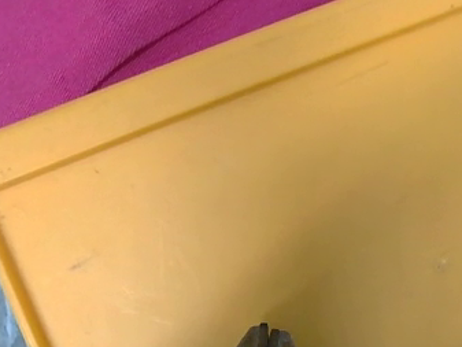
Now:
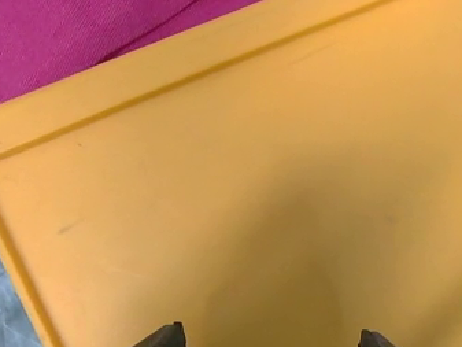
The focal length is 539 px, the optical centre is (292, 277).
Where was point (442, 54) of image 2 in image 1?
out of view
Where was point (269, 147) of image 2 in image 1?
[308, 180]
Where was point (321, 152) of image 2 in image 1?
[367, 188]
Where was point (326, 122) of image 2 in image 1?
[375, 154]
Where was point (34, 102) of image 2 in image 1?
[48, 123]
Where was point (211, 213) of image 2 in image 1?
[240, 253]
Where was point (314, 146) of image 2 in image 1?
[360, 180]
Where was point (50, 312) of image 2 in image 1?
out of view
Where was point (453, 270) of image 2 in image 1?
out of view
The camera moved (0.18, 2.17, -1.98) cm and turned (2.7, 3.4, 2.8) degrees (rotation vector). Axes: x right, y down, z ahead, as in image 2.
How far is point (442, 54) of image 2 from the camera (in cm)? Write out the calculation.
In image 1: out of view, so can't triangulate
Estimated depth: about 18.0 cm
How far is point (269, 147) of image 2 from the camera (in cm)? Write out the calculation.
In image 1: (308, 180)
Lens distortion: small
Without the rotation = (308, 180) rotated by (-2.7, -3.4, -2.8) degrees = (272, 206)
Parallax in y = 206 - 147 = 59 px
Pixels from centre = 206 - 277 = -71 px
Depth = (focal length * move down - pixels from centre * move ahead) / parallax = (539 * 2.17 - (-71) * (-1.98)) / 59 = (1169.63 - 140.58) / 59 = 1029.05 / 59 = 17.4 cm
